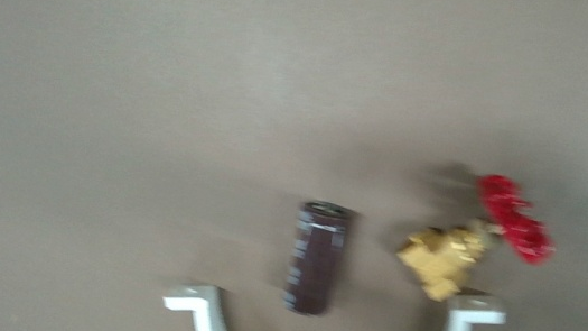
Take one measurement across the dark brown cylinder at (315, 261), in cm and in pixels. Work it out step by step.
Physical span ≈ 6.7 cm
Endpoints: (302, 313), (330, 203)
Span in the image = √((330 - 302)² + (313 - 203)²) = 114 px
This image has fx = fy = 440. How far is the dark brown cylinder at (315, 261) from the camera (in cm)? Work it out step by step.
Distance = focal length · physical span / span in the image = 440 · 6.7 / 114 = 25.9 cm
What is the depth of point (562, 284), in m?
0.26
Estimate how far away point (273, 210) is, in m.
0.27
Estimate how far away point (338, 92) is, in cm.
24.9
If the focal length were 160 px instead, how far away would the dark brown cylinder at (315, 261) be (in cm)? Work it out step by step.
Distance = focal length · physical span / span in the image = 160 · 6.7 / 114 = 9.4 cm
